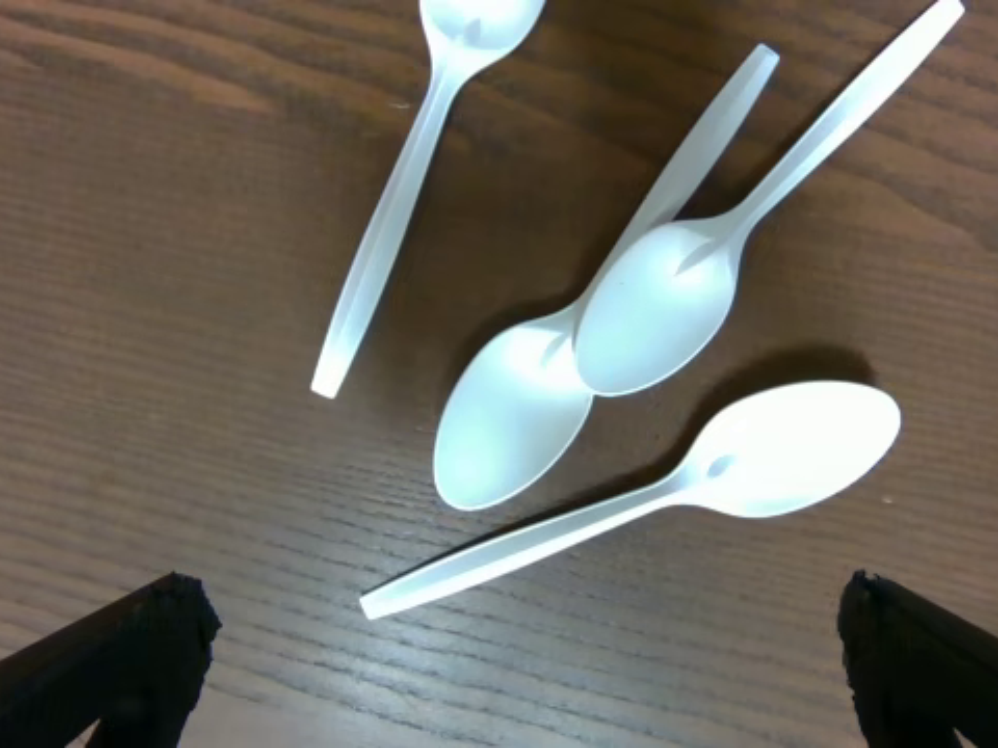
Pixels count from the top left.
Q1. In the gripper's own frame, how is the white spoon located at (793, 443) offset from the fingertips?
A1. Right 3.2 inches, then down 1.3 inches, then forward 3.8 inches

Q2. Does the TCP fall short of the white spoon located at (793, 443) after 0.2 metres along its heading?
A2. No

